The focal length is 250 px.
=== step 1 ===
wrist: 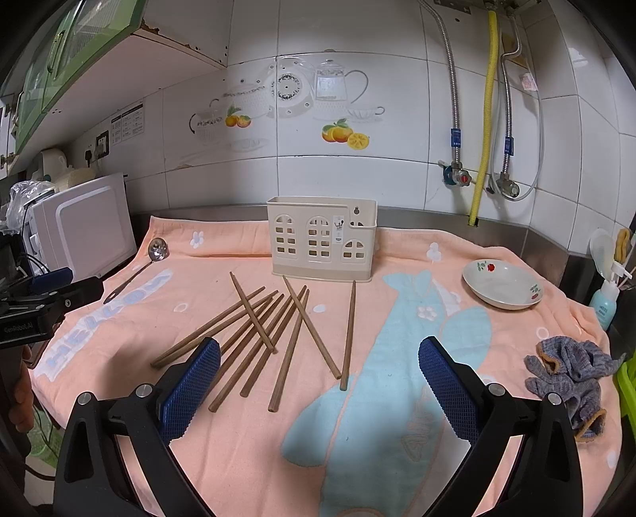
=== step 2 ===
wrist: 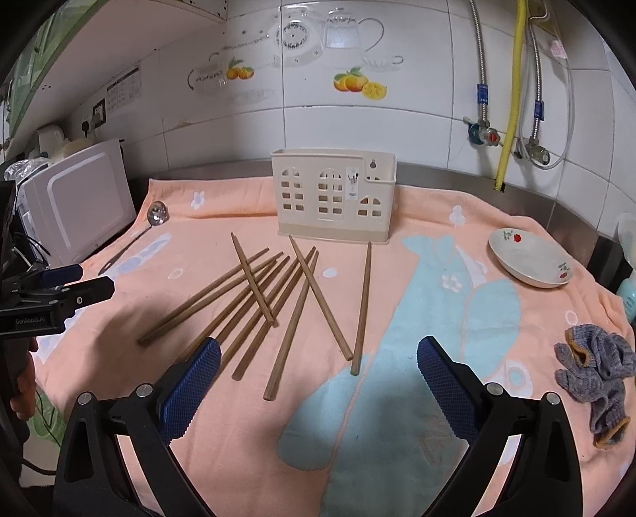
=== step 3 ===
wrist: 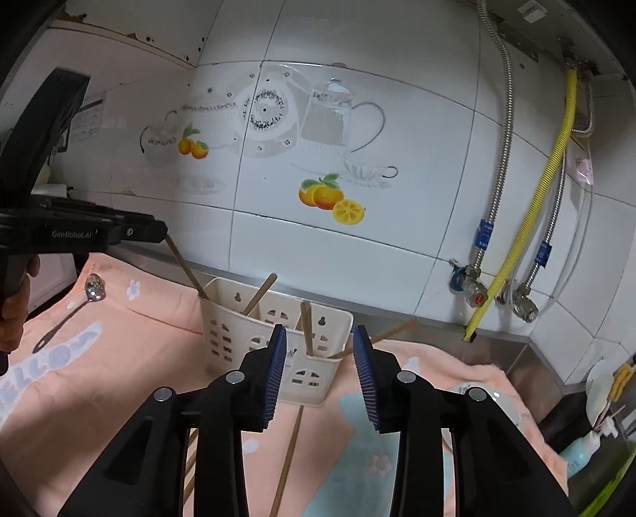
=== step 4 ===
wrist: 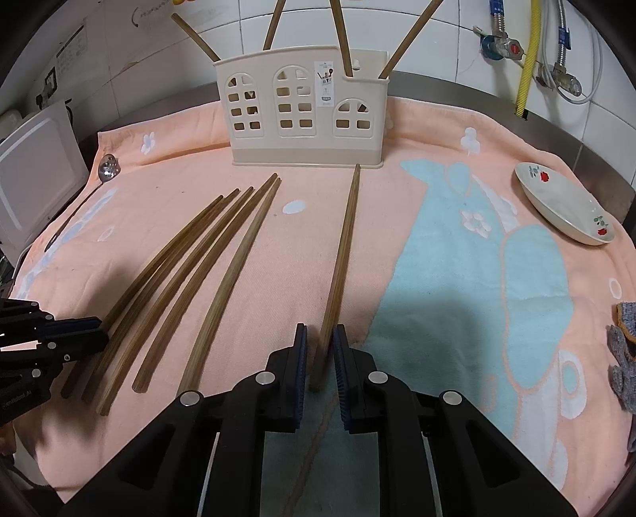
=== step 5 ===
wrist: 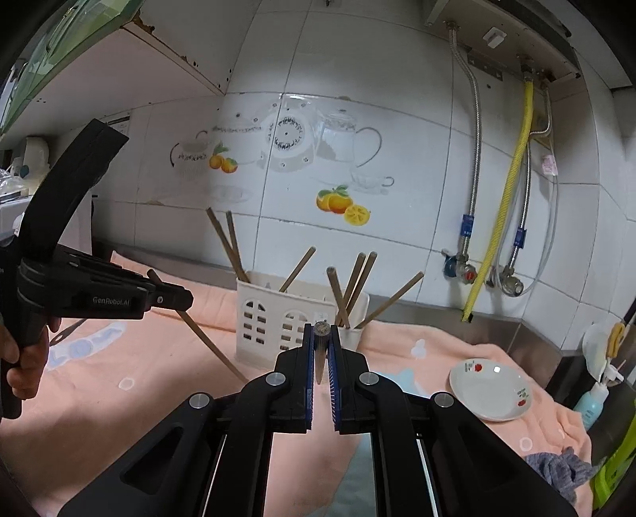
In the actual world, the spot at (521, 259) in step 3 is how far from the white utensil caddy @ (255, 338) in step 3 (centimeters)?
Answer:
approx. 43.1 centimetres
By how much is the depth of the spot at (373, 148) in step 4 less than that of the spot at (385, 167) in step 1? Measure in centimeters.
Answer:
23.1 centimetres
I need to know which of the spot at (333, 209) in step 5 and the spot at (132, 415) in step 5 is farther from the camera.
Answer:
the spot at (333, 209) in step 5
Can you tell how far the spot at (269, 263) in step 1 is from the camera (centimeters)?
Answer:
approx. 52.3 centimetres
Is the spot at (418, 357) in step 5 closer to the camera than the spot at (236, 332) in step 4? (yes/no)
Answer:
no
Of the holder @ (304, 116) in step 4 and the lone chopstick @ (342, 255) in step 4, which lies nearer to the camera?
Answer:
the lone chopstick
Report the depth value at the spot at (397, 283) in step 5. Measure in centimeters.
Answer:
approx. 45.8 centimetres
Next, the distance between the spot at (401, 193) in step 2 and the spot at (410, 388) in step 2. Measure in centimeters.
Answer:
approx. 35.9 centimetres
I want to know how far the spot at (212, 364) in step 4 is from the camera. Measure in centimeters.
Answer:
approx. 11.9 centimetres
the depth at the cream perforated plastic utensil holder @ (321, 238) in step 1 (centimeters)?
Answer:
approx. 42.3 centimetres
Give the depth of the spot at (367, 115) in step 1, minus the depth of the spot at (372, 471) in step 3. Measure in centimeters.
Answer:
19.6 centimetres
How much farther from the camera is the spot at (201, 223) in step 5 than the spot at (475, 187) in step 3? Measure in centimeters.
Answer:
15.1 centimetres
